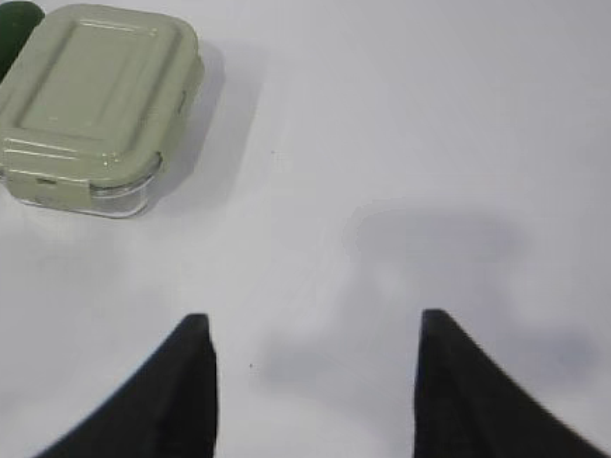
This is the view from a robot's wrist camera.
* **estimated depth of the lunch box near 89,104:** 389 mm.
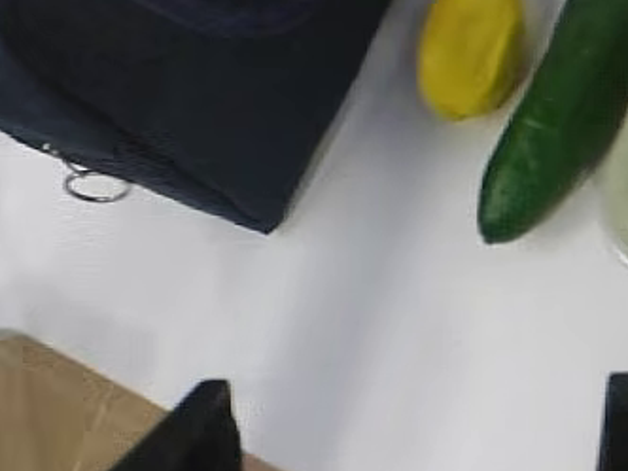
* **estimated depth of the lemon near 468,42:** 395 mm.
